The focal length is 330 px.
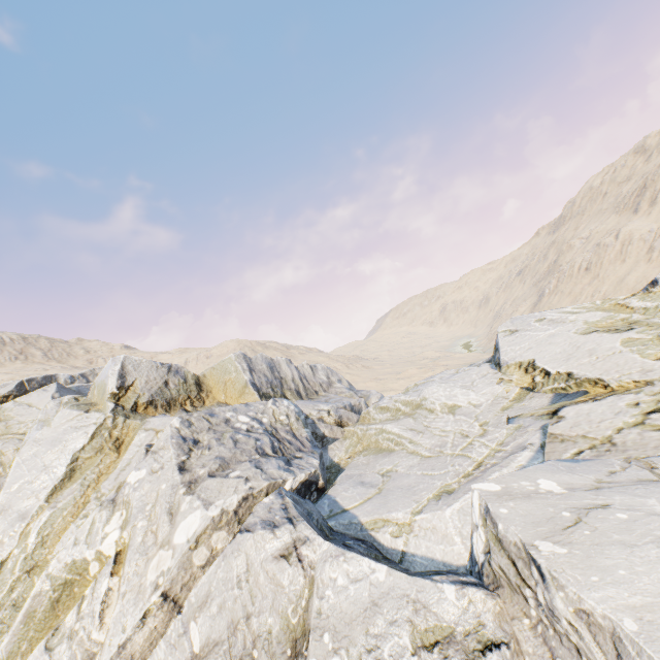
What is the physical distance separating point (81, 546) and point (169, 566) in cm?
332

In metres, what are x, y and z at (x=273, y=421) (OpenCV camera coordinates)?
(-2.47, 4.00, 14.48)

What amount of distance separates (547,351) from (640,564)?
8562mm

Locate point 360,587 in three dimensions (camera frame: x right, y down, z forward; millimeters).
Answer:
(459, 3883, 4980)

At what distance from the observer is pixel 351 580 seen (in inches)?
201

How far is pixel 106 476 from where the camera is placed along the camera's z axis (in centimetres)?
1480

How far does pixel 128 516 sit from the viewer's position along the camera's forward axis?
866 cm

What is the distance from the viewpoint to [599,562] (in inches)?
142

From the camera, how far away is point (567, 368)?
9570 millimetres

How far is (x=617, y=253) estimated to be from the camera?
56062 mm

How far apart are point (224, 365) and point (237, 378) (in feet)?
4.54

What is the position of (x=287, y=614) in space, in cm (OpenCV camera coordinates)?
(-68, 453, 527)

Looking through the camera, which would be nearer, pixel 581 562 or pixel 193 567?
pixel 581 562

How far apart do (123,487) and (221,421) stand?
362 cm

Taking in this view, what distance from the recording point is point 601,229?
7238cm

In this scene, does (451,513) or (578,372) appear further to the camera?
(578,372)

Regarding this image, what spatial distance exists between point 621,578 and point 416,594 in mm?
2506

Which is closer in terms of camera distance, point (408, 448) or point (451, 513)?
point (451, 513)

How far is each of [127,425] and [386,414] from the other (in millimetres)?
12664

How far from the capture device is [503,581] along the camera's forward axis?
440cm

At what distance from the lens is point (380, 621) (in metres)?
4.56

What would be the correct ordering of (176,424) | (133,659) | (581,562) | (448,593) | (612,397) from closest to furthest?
(581,562), (448,593), (133,659), (612,397), (176,424)

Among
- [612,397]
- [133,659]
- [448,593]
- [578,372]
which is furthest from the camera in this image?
[578,372]
